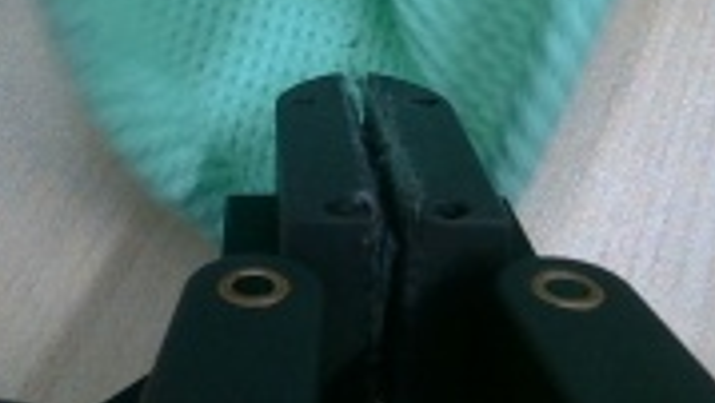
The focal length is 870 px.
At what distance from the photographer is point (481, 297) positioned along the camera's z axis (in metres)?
0.076

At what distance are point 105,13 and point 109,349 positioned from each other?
0.135ft

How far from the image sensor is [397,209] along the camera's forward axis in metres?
0.080

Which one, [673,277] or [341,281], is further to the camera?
[673,277]

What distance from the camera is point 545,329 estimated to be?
68mm

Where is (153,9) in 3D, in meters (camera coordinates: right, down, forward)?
(-0.024, -0.022, 0.098)

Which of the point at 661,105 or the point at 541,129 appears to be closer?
the point at 541,129

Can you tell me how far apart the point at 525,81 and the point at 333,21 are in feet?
0.077

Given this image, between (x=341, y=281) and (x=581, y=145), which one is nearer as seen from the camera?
(x=341, y=281)

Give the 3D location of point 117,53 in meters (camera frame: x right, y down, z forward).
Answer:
(-0.029, -0.018, 0.101)

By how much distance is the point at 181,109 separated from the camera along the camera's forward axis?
3.79 inches

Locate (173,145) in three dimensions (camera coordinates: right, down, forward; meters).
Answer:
(-0.021, -0.006, 0.099)

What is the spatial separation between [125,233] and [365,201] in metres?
0.044

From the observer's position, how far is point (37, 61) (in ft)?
0.371

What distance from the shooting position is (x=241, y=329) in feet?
0.215

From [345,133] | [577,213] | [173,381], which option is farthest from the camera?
[577,213]

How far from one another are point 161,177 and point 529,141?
0.043 metres

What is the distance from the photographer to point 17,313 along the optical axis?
106 millimetres

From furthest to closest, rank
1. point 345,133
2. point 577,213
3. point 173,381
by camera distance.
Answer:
point 577,213 > point 345,133 > point 173,381

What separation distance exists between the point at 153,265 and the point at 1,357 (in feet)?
0.069

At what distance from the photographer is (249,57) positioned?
99 millimetres

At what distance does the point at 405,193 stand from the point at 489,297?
0.47 inches

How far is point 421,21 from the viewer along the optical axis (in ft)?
0.331
